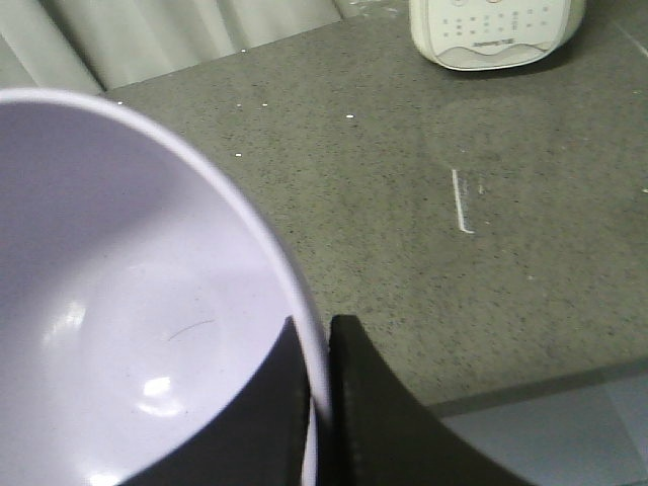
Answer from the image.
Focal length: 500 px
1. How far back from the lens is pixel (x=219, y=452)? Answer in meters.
0.065 meters, roughly.
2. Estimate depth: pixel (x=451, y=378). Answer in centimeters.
36.7 centimeters or so.
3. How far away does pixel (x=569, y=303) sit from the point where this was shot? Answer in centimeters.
The depth is 38.4 centimeters.
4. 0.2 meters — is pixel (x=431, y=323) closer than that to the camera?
Nope
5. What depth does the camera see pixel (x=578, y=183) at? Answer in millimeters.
Roughly 461 millimeters from the viewpoint.
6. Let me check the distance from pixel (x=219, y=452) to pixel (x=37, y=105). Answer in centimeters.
Around 9.6 centimeters.
